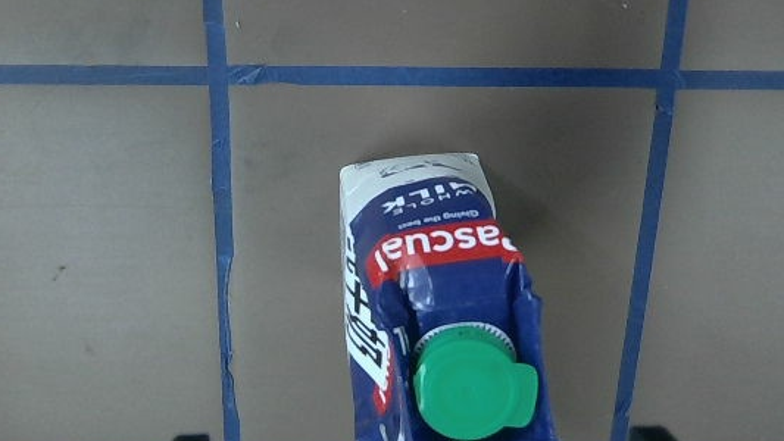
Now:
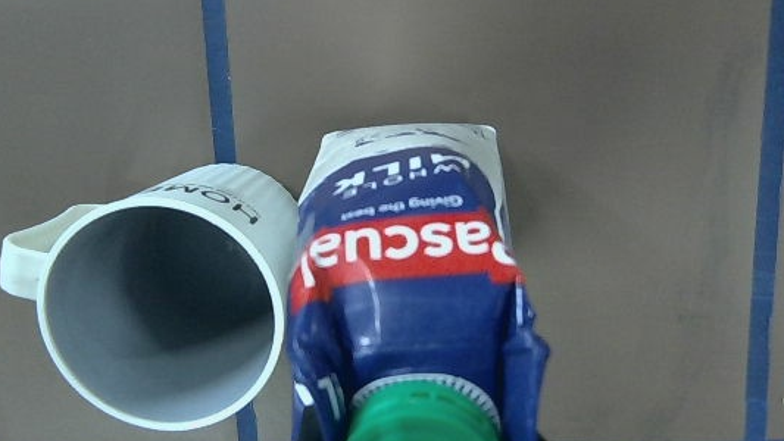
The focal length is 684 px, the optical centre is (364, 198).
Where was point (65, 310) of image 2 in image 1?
out of view
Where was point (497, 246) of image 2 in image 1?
moved
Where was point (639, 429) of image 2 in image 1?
[111, 51]
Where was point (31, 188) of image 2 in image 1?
out of view
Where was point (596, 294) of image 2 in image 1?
out of view
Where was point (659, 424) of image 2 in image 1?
[129, 46]
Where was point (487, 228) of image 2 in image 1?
moved
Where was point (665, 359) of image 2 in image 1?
out of view
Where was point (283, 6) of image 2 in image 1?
out of view
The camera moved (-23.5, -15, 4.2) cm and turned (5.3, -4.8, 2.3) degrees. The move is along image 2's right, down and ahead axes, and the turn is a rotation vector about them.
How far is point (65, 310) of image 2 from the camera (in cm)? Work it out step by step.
Match in image 1: out of view, so can't triangulate
Depth by eye ≈ 23.8 cm
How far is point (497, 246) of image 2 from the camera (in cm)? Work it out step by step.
Match in image 1: it moved, so can't triangulate
Depth by eye ≈ 14.0 cm
